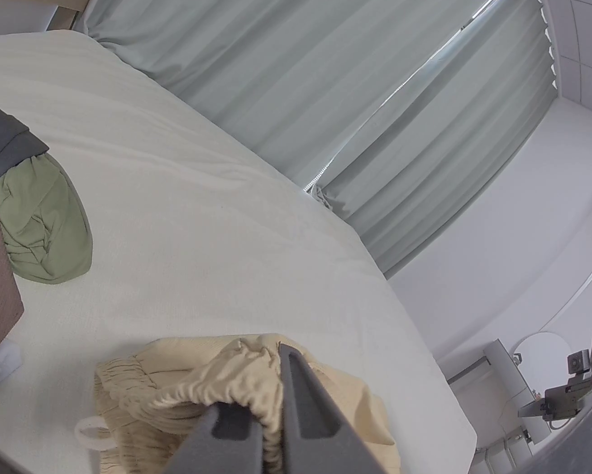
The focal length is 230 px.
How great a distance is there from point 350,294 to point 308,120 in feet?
2.887

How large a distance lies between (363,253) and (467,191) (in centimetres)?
125.4

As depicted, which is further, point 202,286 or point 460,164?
point 460,164

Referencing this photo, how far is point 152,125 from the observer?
0.483 m

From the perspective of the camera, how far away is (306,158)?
126.6cm

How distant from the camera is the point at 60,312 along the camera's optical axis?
13.5 centimetres

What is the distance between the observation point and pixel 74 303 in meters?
0.149

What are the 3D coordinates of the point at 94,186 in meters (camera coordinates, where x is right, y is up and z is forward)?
(-0.267, 0.065, 0.241)

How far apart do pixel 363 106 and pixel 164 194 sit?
116.1 centimetres

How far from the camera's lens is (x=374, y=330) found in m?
0.639

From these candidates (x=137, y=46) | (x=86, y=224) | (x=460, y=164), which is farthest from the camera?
(x=460, y=164)

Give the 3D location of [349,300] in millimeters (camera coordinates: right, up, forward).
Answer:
(154, -180, 656)

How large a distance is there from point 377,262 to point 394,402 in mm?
1669

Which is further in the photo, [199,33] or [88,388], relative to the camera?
[199,33]

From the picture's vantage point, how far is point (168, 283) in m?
0.251

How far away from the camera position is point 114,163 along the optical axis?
11.67 inches

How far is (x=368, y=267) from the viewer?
46.77 inches

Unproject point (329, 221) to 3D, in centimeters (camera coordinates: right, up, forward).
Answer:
(17.5, 7.9, 123.5)

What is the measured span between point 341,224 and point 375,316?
0.806 meters

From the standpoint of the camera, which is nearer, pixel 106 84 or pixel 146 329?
pixel 146 329

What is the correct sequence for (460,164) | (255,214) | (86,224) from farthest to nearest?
(460,164), (255,214), (86,224)

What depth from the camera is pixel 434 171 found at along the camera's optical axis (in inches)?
63.05

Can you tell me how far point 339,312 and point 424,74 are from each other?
136.1 centimetres
